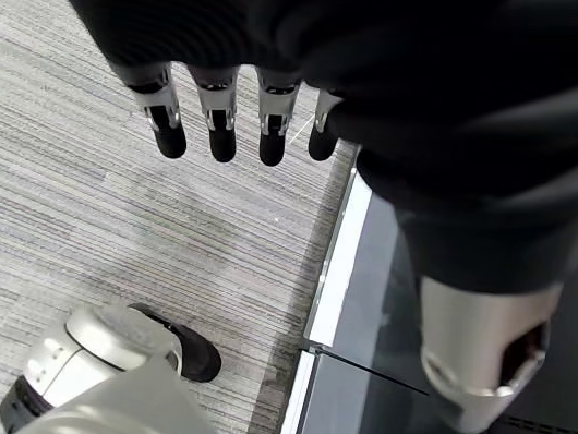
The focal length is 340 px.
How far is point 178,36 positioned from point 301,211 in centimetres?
65.1

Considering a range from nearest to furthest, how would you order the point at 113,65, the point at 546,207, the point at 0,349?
the point at 546,207 → the point at 113,65 → the point at 0,349

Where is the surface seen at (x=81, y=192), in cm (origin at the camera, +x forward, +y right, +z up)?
(58.4, -36.5, 4.3)

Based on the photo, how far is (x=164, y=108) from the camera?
6.06 inches

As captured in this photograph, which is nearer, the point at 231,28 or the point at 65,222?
the point at 231,28

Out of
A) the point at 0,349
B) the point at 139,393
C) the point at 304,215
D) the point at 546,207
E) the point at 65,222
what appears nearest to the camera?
the point at 546,207

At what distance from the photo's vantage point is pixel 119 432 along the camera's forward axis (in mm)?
179

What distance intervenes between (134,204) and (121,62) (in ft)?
1.833

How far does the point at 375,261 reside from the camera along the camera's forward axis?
1.892 ft

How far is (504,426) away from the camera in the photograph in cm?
53.1

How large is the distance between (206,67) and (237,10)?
0.100ft

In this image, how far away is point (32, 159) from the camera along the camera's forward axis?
573mm

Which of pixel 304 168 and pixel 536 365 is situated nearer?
pixel 536 365

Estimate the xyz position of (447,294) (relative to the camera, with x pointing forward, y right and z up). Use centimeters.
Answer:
(7.2, 3.3, -1.6)

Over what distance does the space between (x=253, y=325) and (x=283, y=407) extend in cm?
17.2

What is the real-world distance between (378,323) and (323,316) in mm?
96

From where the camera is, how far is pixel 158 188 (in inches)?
24.94

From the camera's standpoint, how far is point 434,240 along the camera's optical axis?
62 millimetres

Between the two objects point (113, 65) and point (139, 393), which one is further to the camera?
point (139, 393)

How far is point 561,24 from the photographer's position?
40 millimetres

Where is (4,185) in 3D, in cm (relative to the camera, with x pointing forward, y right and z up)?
(54.7, -47.3, 5.2)

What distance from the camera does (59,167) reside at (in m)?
0.584

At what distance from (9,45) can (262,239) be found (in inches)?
23.61
